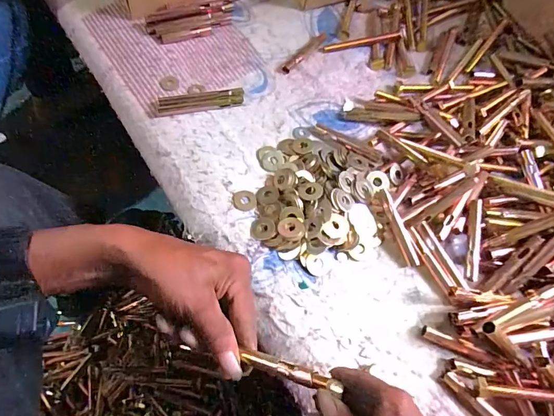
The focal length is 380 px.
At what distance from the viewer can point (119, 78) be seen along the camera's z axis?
0.457m

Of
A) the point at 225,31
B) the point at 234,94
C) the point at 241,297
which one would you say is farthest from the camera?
the point at 225,31

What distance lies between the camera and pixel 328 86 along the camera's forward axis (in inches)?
19.33

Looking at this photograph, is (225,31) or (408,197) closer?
(408,197)

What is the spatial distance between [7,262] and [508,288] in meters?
0.450

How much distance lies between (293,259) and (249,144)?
146 millimetres

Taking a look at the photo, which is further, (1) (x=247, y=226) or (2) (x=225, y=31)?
(2) (x=225, y=31)

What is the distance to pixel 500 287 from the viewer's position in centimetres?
39.0

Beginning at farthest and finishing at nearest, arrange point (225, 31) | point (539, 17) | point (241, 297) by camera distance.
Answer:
point (539, 17) → point (225, 31) → point (241, 297)

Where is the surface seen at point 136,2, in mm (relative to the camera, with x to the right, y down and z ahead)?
(-196, -285, 507)

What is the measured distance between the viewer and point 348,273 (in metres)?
0.389

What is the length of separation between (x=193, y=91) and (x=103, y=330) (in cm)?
52.3

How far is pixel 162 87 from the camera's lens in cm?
45.3

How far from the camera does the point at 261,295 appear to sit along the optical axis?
362 mm

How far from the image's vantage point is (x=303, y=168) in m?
0.411

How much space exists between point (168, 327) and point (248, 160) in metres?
0.208

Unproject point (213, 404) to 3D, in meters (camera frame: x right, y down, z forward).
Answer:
(-0.090, 0.275, 0.522)

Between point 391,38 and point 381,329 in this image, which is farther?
point 391,38

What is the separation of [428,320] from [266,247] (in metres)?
0.170

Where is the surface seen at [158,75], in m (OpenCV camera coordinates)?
(-0.148, -0.165, 0.458)

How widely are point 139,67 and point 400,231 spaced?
366 millimetres

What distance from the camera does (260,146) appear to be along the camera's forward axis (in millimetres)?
439

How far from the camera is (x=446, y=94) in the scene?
49.5 cm
